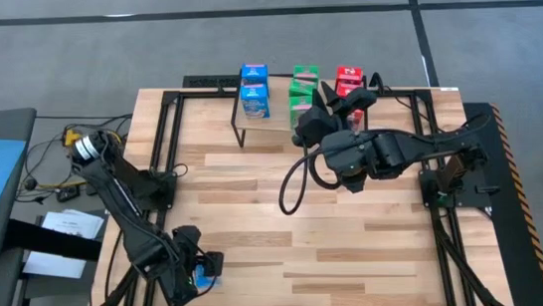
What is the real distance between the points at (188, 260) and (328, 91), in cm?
50.0
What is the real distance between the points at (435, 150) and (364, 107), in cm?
14.9
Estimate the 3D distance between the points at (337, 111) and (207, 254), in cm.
47.2
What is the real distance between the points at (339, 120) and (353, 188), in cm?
12.8
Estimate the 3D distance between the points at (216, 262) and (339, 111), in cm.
46.3
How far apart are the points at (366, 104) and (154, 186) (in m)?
0.656
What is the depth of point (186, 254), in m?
0.731
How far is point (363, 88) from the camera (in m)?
0.549
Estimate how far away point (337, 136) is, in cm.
48.7
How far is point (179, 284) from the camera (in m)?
0.634
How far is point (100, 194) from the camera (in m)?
0.612
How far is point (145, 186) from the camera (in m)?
0.880
